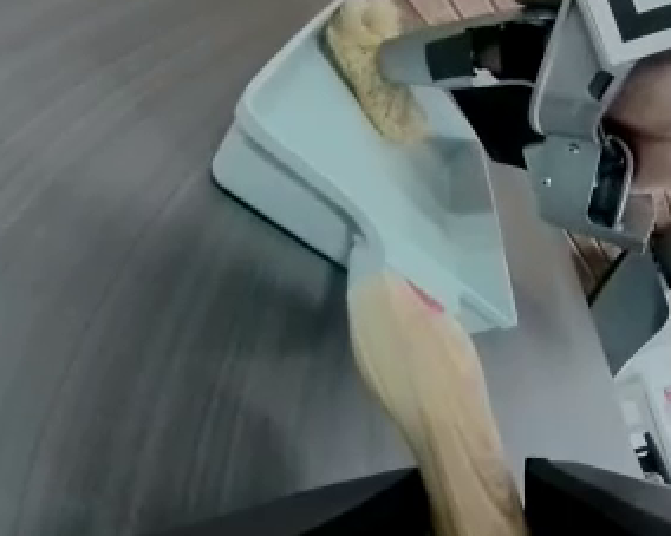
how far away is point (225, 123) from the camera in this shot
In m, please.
Approximately 0.152 m
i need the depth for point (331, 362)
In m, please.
Approximately 0.134 m
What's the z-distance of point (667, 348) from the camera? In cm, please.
Approximately 89.4 cm
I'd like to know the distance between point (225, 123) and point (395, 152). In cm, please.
Approximately 11.9 cm
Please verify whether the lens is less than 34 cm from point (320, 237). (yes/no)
Yes
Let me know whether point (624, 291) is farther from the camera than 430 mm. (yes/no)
Yes
